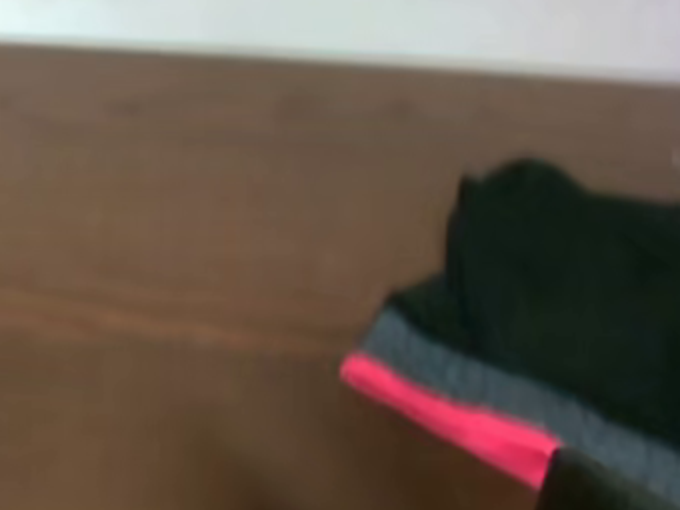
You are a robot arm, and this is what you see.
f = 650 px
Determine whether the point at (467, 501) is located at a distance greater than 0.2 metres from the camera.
Yes.
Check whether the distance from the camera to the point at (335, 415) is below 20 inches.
Yes.
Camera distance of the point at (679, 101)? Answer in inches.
Around 24.3 inches.
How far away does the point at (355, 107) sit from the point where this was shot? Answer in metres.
Around 0.550 metres.
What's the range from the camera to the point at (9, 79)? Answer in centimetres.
Around 52.0 centimetres.
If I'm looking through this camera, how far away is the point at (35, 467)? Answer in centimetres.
Around 27.8 centimetres.
